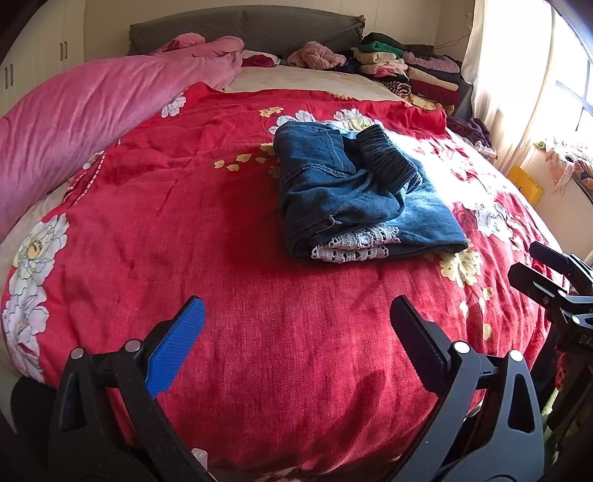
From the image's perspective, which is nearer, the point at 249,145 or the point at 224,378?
the point at 224,378

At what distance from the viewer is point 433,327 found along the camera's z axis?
0.254 feet

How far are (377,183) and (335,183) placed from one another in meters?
0.042

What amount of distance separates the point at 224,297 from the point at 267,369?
5.9 cm

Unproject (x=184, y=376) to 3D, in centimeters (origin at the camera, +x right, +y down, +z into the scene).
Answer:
(-7.2, 9.1, 11.4)

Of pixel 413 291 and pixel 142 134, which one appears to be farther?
pixel 142 134

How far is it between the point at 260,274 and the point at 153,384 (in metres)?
0.118

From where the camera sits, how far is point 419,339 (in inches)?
3.02

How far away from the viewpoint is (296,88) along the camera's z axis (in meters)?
0.727

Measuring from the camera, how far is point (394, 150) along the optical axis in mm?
180

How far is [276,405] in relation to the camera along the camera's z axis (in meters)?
0.114

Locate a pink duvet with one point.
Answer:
(74, 122)

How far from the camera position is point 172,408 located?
101 mm

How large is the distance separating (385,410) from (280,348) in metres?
0.092

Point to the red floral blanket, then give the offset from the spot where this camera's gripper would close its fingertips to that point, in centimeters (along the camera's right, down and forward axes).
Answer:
[230,297], offset (-4.6, 0.8, 2.3)

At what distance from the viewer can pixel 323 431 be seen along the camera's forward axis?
10.9 centimetres

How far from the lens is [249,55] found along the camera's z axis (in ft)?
4.198

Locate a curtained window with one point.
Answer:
(537,74)

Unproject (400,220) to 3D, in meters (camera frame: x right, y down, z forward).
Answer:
(0.100, -0.016, 0.204)

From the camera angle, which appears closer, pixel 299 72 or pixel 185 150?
pixel 185 150
